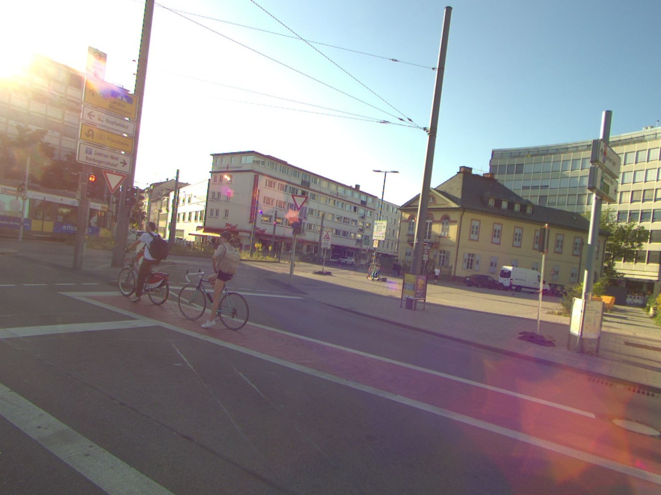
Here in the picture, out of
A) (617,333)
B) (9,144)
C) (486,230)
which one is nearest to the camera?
(617,333)

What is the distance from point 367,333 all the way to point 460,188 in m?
49.0

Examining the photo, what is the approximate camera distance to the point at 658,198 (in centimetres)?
6581

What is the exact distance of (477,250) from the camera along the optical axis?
171 ft

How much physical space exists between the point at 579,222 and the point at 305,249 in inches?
1757

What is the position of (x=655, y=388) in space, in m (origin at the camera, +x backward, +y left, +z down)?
(-7.54, -5.96, 2.50)

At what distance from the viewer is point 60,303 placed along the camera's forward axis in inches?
302

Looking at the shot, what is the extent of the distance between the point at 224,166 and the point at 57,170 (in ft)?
94.8

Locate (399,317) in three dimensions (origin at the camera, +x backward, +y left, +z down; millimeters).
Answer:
(-12522, -2123, 2073)

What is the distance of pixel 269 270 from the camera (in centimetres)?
2894

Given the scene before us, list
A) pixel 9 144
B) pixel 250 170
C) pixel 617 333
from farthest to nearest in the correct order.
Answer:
pixel 250 170 → pixel 9 144 → pixel 617 333

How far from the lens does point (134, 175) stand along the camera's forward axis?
1672 cm

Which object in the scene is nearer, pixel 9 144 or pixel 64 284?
pixel 64 284

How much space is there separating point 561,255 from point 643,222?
22.3 metres

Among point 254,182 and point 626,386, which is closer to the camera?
point 626,386

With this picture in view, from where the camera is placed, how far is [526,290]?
4401 centimetres

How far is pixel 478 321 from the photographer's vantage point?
13.8 metres

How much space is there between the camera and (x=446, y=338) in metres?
10.2

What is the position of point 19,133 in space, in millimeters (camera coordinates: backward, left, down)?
(-42589, 32716, -11607)

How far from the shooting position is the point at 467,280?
42.2 meters

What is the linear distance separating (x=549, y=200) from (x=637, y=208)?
15.1 metres

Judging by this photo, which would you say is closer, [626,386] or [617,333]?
[626,386]

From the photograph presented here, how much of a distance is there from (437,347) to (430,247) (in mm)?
46219
